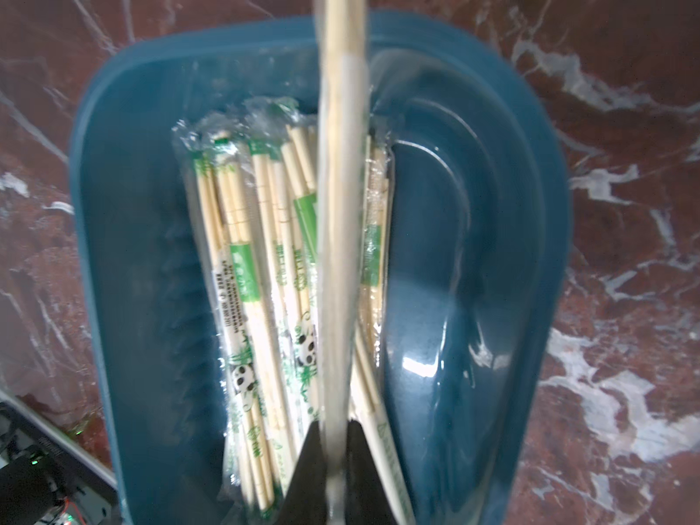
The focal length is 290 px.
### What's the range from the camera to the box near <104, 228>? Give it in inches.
4.6 inches

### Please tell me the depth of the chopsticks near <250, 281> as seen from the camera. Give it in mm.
138 millimeters

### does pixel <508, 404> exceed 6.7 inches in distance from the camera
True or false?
false

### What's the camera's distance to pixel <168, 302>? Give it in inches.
5.9 inches

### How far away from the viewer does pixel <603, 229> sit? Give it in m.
0.117 meters

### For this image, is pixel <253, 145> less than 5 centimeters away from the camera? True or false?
false

